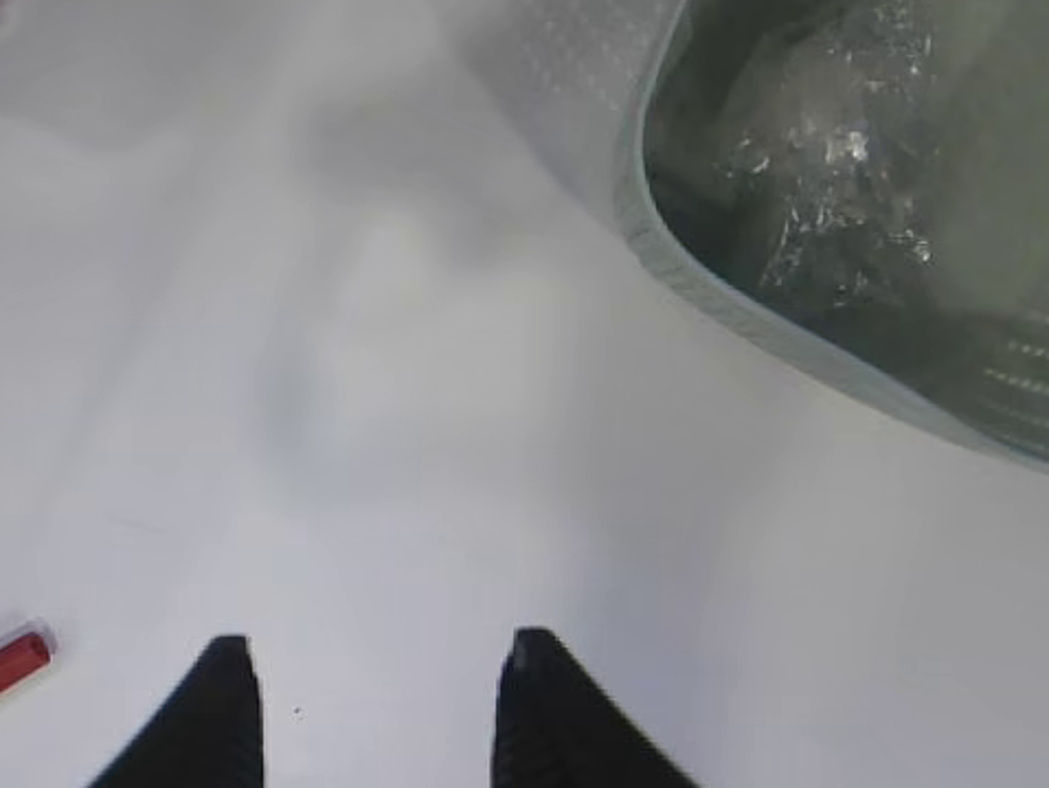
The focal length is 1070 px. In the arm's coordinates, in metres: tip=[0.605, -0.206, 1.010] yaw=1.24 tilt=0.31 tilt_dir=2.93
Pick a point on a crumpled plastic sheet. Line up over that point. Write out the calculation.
Crumpled plastic sheet: pixel (815, 126)
Where the gripper would land: (385, 436)
Error right in the image ~ 0.116 m
Error up in the image ~ 0.087 m
Image right, in the arm's axes = (cos(yaw), sin(yaw)) = (cos(1.24), sin(1.24)) = (0.325, 0.946)
Image up, in the arm's axes = (-sin(yaw), cos(yaw)) = (-0.946, 0.325)
Move = error right * image right + error up * image up = 0.116 * (0.325, 0.946) + 0.087 * (-0.946, 0.325) = (-0.045, 0.138) m
Target = tip + move = (0.605, -0.206) + (-0.045, 0.138) = (0.560, -0.068) m
Length of the move = sqrt((-0.045)**2 + 0.138**2) = 0.145 m
Lined up to begin with (within 0.02 m)? 0.145 >= 0.02, so no
